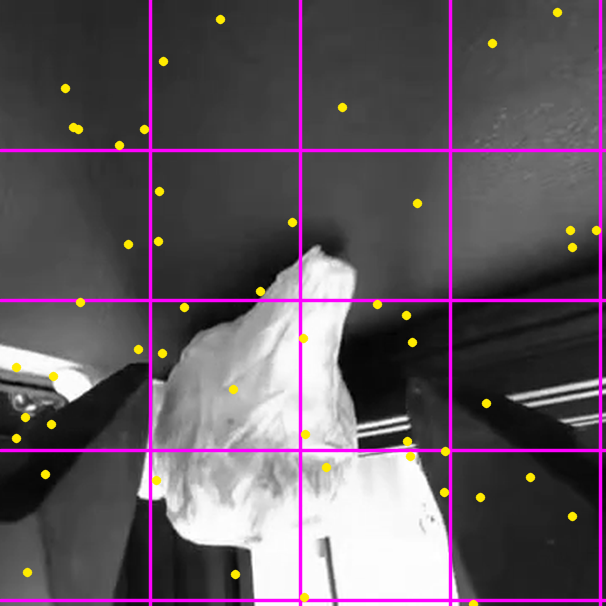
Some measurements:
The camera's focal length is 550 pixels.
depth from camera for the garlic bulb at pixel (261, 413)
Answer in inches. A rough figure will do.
4in.
